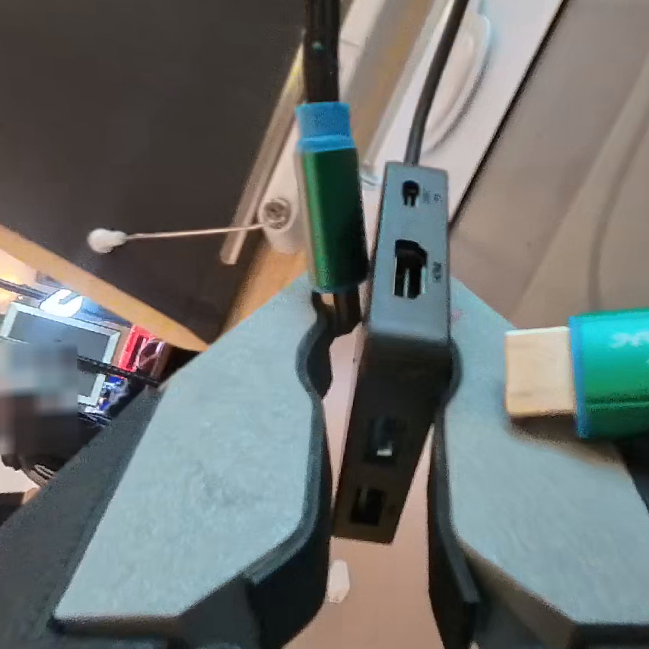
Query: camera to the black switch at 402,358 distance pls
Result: about 3.6 inches
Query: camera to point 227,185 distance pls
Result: about 10.2 inches
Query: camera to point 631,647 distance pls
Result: about 2.3 inches
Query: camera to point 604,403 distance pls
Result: about 3.0 inches
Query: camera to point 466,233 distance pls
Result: about 11.4 inches
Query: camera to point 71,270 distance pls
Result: about 11.5 inches
